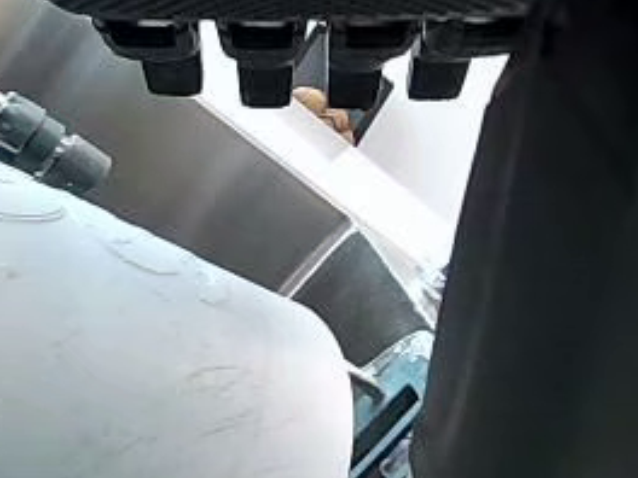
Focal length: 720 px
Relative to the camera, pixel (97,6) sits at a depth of 7.9 cm.
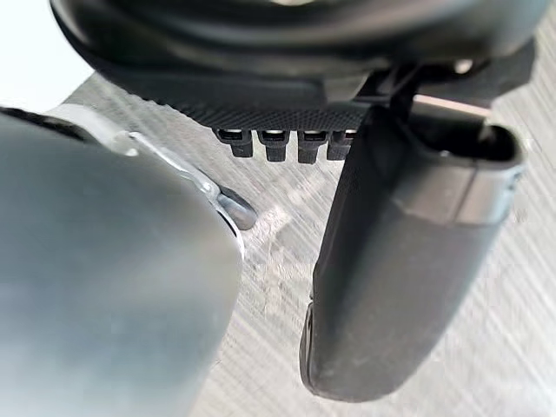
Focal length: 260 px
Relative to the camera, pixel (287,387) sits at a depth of 68.9 cm.
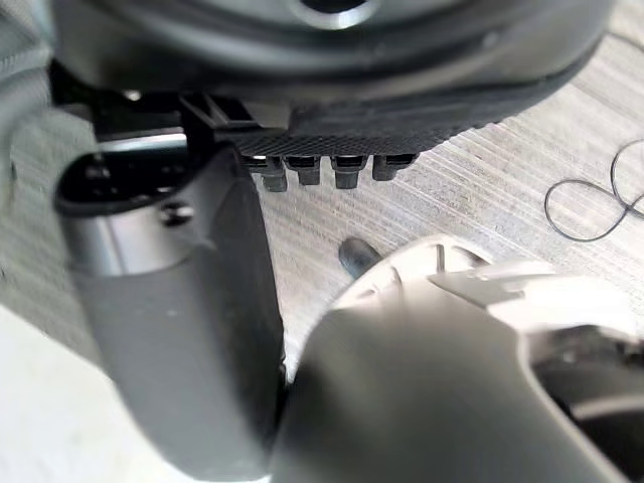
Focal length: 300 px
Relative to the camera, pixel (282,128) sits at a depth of 6.7 cm.
